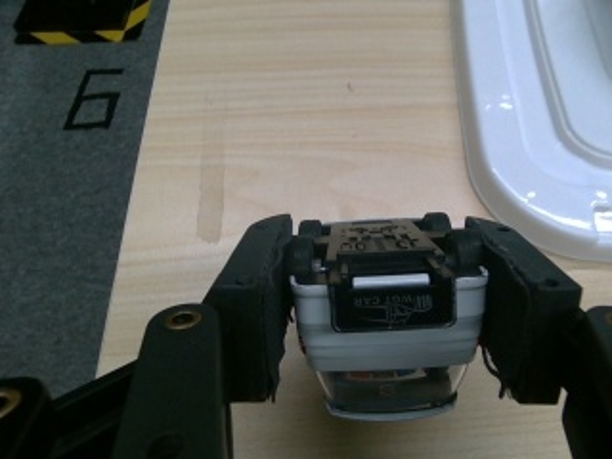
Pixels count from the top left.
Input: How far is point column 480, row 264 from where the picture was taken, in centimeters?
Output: 8.3 centimeters from the camera.
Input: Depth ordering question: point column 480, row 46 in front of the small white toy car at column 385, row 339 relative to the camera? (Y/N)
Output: N
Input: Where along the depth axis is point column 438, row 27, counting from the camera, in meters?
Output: 0.207 meters from the camera.
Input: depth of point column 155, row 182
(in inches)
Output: 6.7 inches or so.
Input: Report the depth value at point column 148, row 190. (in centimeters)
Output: It's 17.0 centimeters away.
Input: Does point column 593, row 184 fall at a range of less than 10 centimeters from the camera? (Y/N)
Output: N
